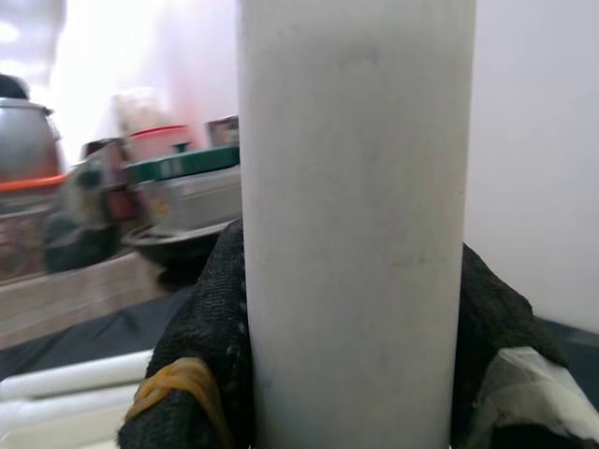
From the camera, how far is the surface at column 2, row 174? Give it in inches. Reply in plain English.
The surface at column 2, row 174 has a depth from the camera of 39.4 inches.
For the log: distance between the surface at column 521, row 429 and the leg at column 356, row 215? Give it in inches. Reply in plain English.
Measured in 3D, the distance from the surface at column 521, row 429 to the leg at column 356, row 215 is 1.6 inches.
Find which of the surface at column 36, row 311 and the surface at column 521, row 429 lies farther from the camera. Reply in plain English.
Seen from the camera, of the surface at column 36, row 311 and the surface at column 521, row 429 the further one is the surface at column 36, row 311.
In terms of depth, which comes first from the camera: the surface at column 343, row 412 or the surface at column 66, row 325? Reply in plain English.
Weighing the surface at column 343, row 412 against the surface at column 66, row 325 for camera distance, the nearer is the surface at column 343, row 412.
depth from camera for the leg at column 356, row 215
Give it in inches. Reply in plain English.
Looking through the camera, the leg at column 356, row 215 is about 2.1 inches away.
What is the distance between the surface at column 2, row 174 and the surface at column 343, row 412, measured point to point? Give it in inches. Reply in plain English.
From the surface at column 2, row 174 to the surface at column 343, row 412 it is 49.0 inches.
